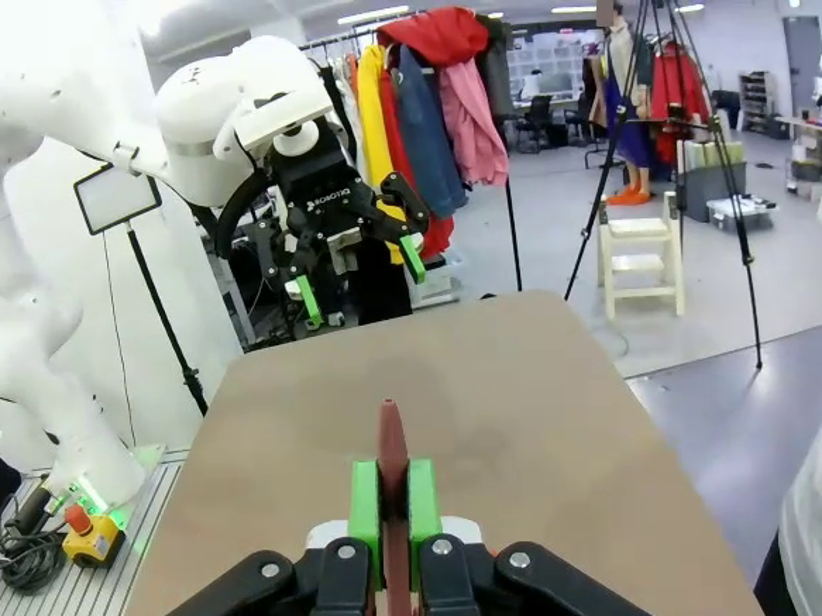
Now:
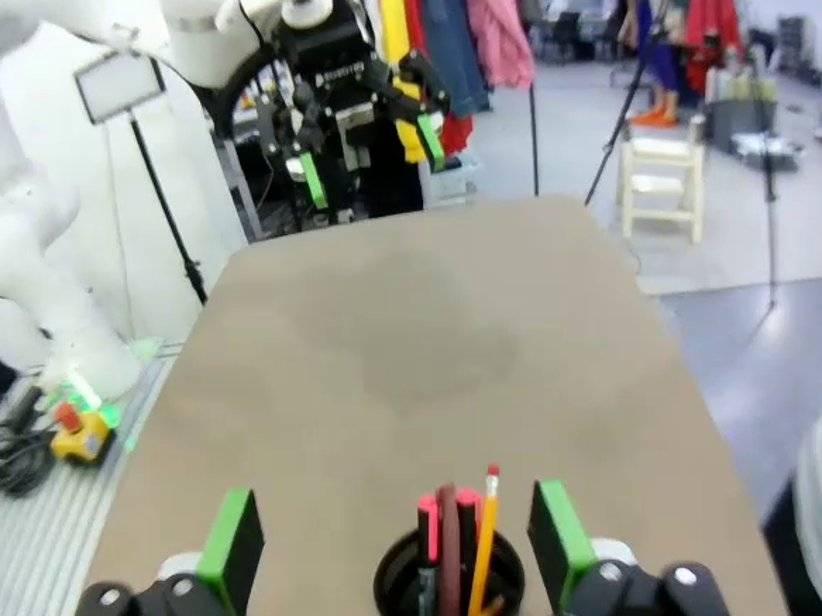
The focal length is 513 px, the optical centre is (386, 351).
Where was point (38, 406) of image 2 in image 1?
[47, 508]
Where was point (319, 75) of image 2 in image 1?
[310, 201]
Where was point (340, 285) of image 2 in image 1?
[336, 391]
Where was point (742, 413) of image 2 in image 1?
[738, 476]
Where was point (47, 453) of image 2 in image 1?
[56, 553]
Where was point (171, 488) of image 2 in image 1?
[185, 585]
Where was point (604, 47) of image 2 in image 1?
[576, 128]
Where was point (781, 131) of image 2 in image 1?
[753, 191]
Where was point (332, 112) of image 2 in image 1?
[323, 236]
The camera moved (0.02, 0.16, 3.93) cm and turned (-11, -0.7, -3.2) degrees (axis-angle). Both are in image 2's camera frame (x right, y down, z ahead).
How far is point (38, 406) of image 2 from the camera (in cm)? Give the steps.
Same point in image 1: (47, 508)
Lens distortion: too large to triangulate
Depth by eye ≈ 76.2 cm
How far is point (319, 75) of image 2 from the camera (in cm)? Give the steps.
Same point in image 1: (310, 201)
Lens distortion: too large to triangulate
Depth by eye ≈ 36.2 cm
